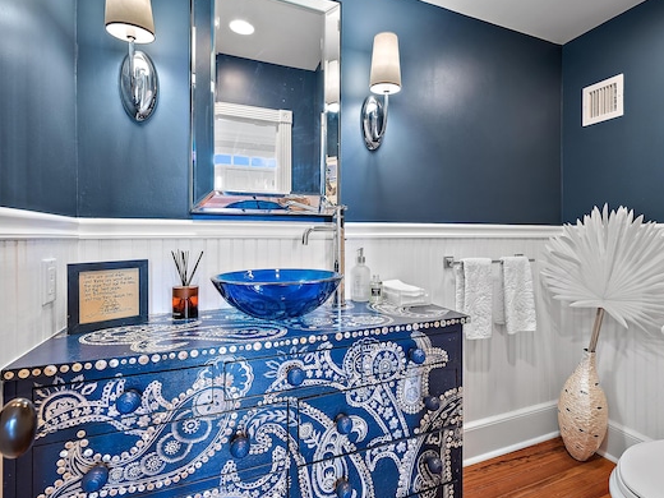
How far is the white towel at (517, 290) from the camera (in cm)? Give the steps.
Edge pixels: (514, 256), (522, 332)
Real size ≈ 38.6 cm
Size in the image = sqrt((522 - 514)^2 + (332 - 256)^2) = 76 px
Focal length ≈ 410 px
Depth = focal length * real size / size in the image = 410 * 38.6 / 76 = 208.2 cm
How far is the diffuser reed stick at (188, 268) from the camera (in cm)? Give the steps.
Edge pixels: (183, 250), (183, 286)
Real size ≈ 13.4 cm
Size in the image = 286 - 250 = 36 px
Depth = focal length * real size / size in the image = 410 * 13.4 / 36 = 152.6 cm
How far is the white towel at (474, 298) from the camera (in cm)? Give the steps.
Edge pixels: (475, 257), (474, 340)
Real size ≈ 39.7 cm
Size in the image = sqrt((475 - 474)^2 + (340 - 257)^2) = 83 px
Depth = focal length * real size / size in the image = 410 * 39.7 / 83 = 196.1 cm
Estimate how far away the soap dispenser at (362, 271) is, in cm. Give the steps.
Edge pixels: (360, 247), (361, 302)
Real size ≈ 23.4 cm
Size in the image = sqrt((361 - 360)^2 + (302 - 247)^2) = 55 px
Depth = focal length * real size / size in the image = 410 * 23.4 / 55 = 174.4 cm
